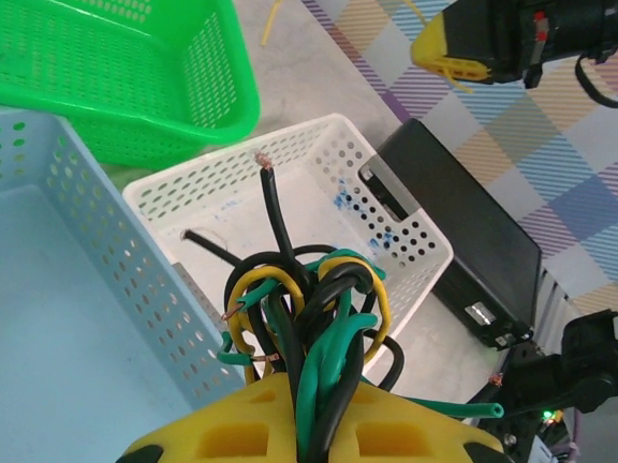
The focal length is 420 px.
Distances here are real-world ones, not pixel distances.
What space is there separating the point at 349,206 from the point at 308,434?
462mm

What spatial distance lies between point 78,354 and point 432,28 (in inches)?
14.11

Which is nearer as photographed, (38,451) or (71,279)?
(38,451)

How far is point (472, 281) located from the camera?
50.5cm

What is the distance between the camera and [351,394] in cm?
7.1

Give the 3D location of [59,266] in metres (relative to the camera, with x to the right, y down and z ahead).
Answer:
(-0.185, 0.026, 0.309)

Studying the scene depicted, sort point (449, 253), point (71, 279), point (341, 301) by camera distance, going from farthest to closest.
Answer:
point (449, 253), point (71, 279), point (341, 301)

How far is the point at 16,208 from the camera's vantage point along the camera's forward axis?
0.312 meters

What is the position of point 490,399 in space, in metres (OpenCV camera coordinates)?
(0.222, 0.205, 0.507)

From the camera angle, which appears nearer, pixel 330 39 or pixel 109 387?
pixel 109 387

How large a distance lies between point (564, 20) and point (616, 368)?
0.346m

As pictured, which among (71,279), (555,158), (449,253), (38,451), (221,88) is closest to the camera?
(38,451)

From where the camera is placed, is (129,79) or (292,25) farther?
(292,25)

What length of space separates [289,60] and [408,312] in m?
0.450

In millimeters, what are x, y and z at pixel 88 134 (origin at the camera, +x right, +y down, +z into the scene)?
(-167, -74, 318)

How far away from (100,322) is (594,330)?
500 mm

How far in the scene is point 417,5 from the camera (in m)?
0.748

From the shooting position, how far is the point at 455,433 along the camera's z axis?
6.5 centimetres

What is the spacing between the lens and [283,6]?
0.731m

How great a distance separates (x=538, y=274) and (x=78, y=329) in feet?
1.886

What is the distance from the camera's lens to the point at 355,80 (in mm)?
737

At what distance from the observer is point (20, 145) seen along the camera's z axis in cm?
28.5

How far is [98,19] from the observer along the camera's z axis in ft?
1.503
